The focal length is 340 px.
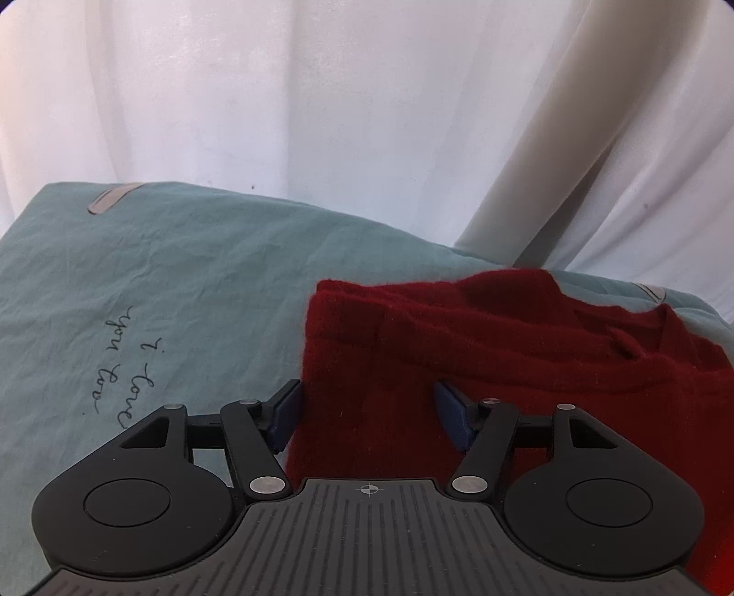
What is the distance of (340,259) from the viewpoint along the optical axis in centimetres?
23.7

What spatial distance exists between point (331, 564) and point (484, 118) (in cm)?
26.8

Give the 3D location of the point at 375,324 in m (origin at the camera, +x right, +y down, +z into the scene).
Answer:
(0.003, 0.010, 0.145)

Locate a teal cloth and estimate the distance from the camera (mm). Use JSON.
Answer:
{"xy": [184, 275], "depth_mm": 212}

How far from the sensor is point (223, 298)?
0.206 metres

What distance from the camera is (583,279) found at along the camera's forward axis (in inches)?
12.35

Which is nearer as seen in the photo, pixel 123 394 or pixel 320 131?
pixel 123 394

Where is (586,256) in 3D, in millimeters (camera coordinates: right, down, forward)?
(237, -48, 314)

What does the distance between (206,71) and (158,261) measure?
0.524ft

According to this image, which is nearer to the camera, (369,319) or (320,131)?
(369,319)

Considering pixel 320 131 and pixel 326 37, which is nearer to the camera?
pixel 326 37

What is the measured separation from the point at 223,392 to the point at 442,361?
11.6cm

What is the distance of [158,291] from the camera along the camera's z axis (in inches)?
7.94

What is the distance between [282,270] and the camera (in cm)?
22.5

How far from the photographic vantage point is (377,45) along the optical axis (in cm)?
19.1

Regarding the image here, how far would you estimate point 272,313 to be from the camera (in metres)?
0.206

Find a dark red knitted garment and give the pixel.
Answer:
(505,349)

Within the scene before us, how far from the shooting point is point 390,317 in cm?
14.7

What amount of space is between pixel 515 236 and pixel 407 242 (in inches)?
4.54
